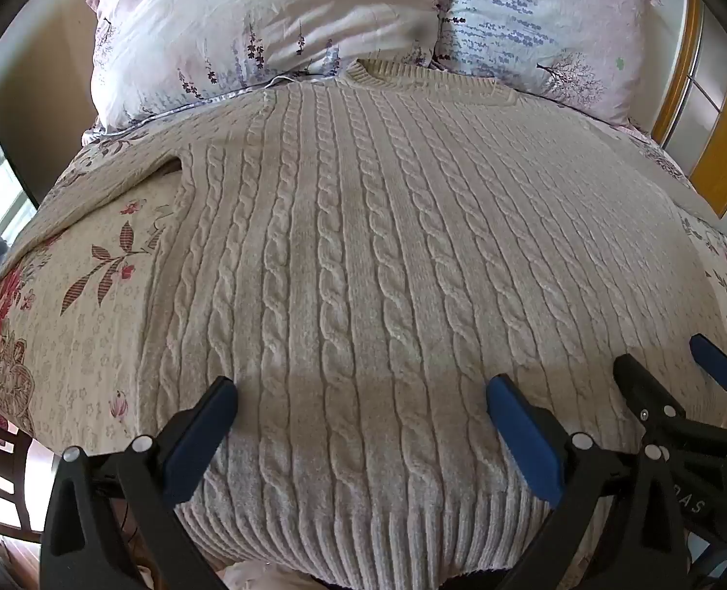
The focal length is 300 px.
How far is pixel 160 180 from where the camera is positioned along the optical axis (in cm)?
20.2

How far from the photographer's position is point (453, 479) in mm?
89

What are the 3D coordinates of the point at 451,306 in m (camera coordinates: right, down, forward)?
(0.038, 0.005, 0.126)

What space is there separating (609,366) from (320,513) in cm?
14.5

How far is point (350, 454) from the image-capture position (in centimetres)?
9.6

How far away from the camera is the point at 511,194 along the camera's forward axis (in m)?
0.172

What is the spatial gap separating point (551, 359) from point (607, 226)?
0.136m

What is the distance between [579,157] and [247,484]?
0.363 metres

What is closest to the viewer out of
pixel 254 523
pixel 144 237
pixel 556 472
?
pixel 556 472

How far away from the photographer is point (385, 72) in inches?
11.90

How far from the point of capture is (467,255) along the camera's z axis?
0.141m

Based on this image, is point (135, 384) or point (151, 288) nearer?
point (135, 384)

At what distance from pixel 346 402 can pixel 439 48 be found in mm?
472

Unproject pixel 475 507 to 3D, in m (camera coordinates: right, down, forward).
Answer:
(0.041, 0.077, 0.083)

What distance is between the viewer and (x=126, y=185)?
0.630 ft

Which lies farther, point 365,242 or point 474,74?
point 474,74

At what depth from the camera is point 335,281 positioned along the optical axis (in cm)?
13.4

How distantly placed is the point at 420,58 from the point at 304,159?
0.276m

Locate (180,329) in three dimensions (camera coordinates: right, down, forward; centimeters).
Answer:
(-8.5, 1.6, 11.9)

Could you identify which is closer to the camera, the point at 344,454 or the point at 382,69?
the point at 344,454

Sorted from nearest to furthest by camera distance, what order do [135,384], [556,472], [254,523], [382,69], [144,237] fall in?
[556,472]
[254,523]
[135,384]
[144,237]
[382,69]

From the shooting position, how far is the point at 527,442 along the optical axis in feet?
0.233

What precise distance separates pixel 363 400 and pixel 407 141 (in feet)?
0.620
